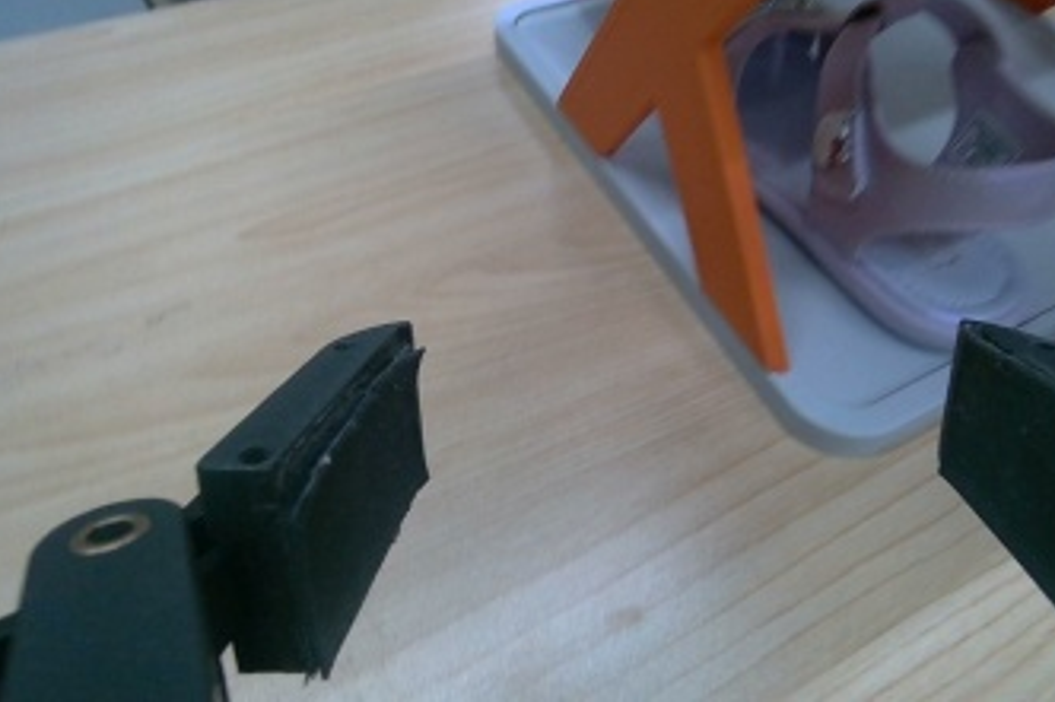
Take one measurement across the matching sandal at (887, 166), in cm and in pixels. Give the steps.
Physical size ~ 8.2 cm
Opposite edges: (805, 249), (998, 56)
Size in pixels = sqrt((998 - 805)**2 + (249 - 56)**2) = 273 px
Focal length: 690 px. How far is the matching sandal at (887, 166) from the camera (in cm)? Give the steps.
Depth = focal length * physical size / size in pixels = 690 * 8.2 / 273 = 20.7 cm
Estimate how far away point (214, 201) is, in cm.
25.7
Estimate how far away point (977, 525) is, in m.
0.187
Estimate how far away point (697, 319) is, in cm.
22.8
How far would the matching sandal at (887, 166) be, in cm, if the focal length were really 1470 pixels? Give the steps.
Depth = focal length * physical size / size in pixels = 1470 * 8.2 / 273 = 44.2 cm
